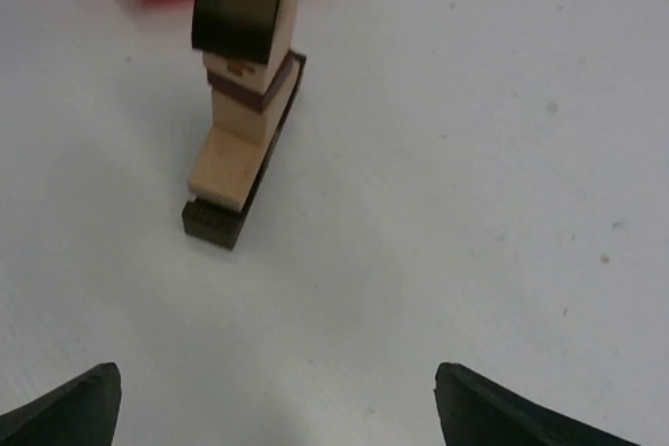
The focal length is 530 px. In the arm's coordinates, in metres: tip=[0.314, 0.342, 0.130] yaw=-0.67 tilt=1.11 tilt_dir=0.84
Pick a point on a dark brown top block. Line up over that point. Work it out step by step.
Dark brown top block: at (238, 2)
Going straight down, the gripper lands at: (252, 392)
Offset right in the picture ≈ -0.016 m
Offset up in the picture ≈ 0.134 m
Picture right, in the arm's axes = (cos(yaw), sin(yaw)) = (cos(-0.67), sin(-0.67)) = (0.784, -0.621)
Picture up, in the arm's axes = (-sin(yaw), cos(yaw)) = (0.621, 0.784)
Move = offset right × picture right + offset up × picture up = -0.016 × (0.784, -0.621) + 0.134 × (0.621, 0.784) = (0.071, 0.115) m
Target = tip + move = (0.314, 0.342) + (0.071, 0.115) = (0.385, 0.457) m
Distance to move = √(0.071² + 0.115²) = 0.135 m
Lined up already (within 0.02 m)? 0.135 ≥ 0.02, so no
